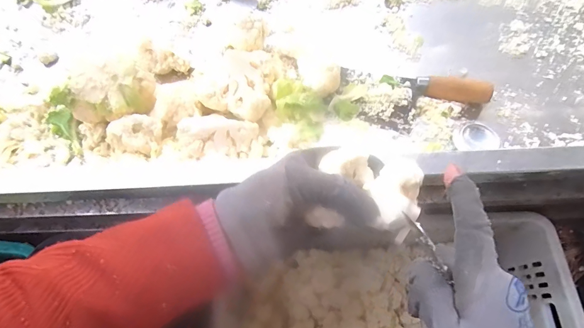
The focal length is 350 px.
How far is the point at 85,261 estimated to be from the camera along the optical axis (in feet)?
0.806

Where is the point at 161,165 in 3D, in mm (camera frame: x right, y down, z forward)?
(-162, 2, 439)

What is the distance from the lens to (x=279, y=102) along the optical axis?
46.1cm

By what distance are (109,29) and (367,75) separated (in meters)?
0.421

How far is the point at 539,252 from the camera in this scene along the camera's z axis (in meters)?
0.561

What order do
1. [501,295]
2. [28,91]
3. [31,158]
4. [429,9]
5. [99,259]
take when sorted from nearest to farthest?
[501,295]
[99,259]
[31,158]
[28,91]
[429,9]

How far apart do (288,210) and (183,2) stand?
1.608 ft

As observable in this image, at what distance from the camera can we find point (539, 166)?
379 millimetres

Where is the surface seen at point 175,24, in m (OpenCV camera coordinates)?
(-0.191, -0.228, 0.578)

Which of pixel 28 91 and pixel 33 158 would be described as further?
pixel 28 91

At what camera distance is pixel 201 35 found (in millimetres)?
575

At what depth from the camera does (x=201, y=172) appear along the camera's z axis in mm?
440

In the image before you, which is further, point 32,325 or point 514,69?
point 514,69

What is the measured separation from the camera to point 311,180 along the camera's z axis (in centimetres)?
25.4

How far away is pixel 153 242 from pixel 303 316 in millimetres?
441

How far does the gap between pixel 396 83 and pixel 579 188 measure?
0.853 feet

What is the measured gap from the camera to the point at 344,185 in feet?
0.840

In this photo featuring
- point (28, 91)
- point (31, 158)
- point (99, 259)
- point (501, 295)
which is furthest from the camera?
point (28, 91)

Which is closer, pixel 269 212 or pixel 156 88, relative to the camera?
pixel 269 212

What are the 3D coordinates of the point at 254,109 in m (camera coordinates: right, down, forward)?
(-0.047, -0.069, 0.445)

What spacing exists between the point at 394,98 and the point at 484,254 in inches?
12.35

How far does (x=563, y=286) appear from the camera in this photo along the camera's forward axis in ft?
1.663

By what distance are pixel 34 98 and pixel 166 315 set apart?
0.432m
